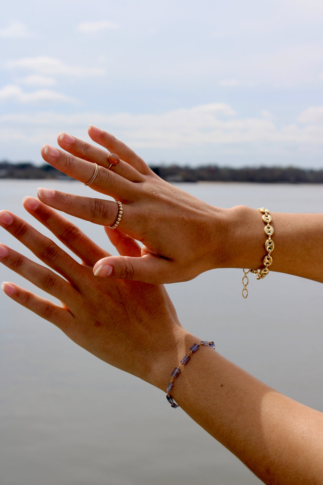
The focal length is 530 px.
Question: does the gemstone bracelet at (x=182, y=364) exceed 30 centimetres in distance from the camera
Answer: yes

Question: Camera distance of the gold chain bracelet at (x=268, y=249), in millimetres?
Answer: 481 millimetres

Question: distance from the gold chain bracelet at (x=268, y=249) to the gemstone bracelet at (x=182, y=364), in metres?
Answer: 0.131 metres

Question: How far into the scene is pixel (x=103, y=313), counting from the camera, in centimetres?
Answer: 46.1 centimetres

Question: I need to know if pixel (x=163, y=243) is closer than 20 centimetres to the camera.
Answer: no

